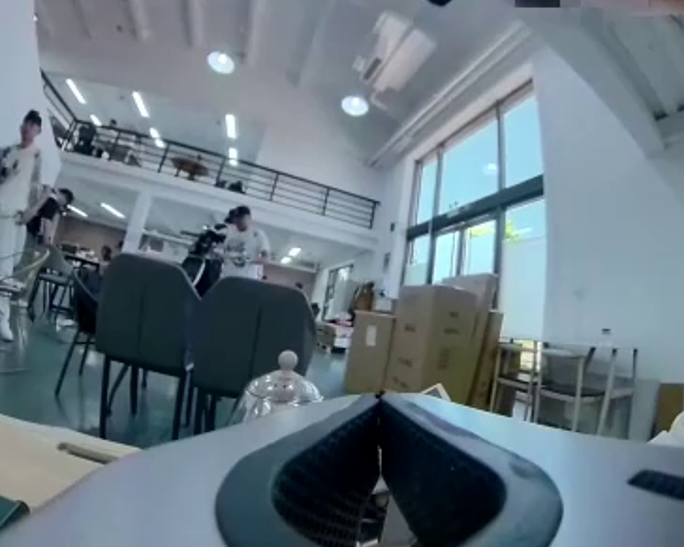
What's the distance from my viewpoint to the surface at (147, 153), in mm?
Approximately 5306 mm
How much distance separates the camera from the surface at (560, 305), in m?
Approximately 2.32 m
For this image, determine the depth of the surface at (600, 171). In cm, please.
Approximately 201 cm
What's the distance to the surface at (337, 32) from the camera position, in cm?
Approximately 419 cm
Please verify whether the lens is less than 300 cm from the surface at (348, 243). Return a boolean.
False
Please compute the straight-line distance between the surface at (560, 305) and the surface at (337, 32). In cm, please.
Approximately 559 cm
